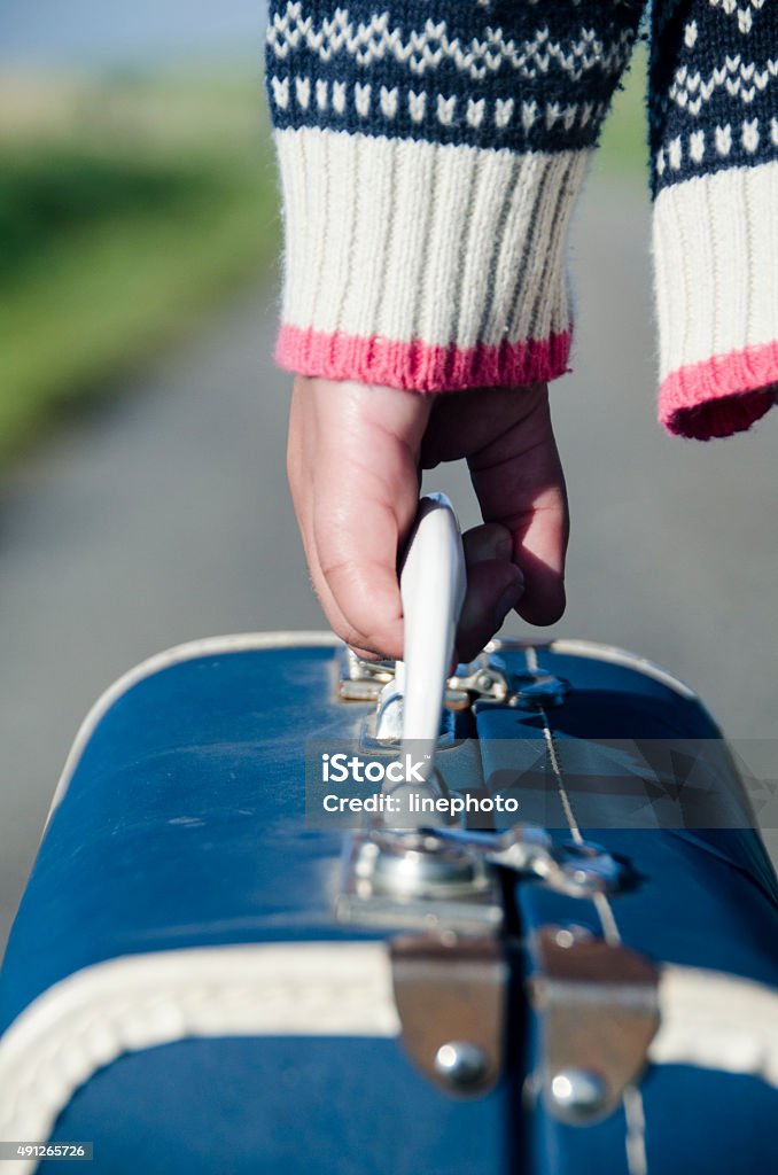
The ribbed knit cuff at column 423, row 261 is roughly 0.072 metres across.
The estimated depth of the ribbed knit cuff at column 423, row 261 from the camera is 0.589 metres.
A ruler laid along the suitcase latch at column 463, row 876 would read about 0.065 metres.
